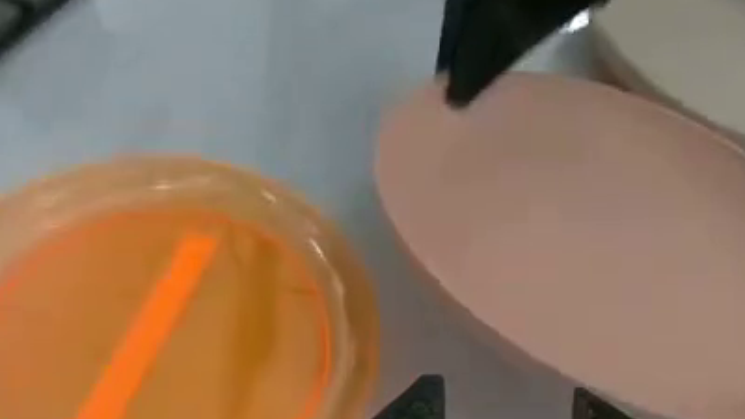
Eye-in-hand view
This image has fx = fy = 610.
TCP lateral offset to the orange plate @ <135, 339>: 5 inches left
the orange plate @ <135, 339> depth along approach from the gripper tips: 4 inches
